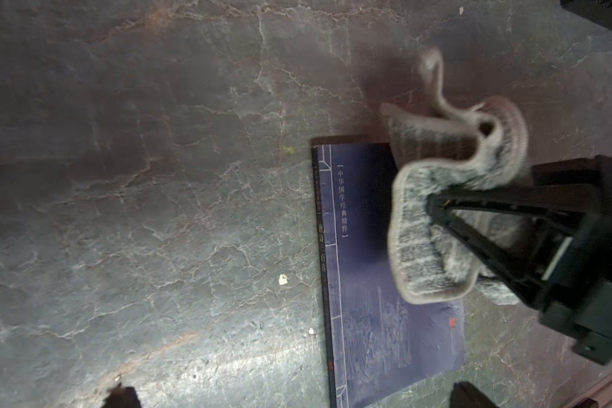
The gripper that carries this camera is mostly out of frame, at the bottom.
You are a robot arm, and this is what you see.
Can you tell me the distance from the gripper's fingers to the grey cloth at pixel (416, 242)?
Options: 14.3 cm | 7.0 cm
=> 14.3 cm
